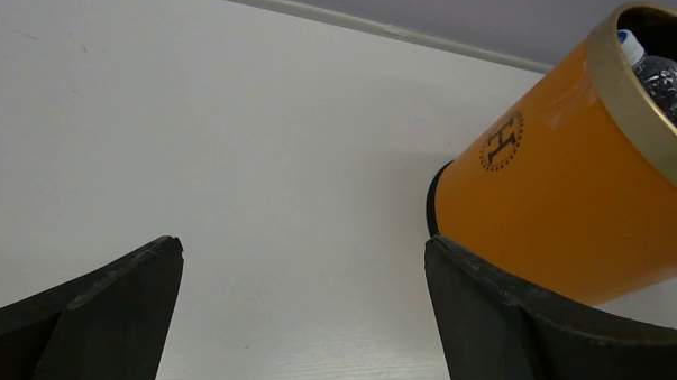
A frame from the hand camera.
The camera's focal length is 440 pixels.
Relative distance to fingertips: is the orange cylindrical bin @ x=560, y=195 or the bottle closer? Nearer: the orange cylindrical bin
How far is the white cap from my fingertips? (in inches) 13.4 in away.
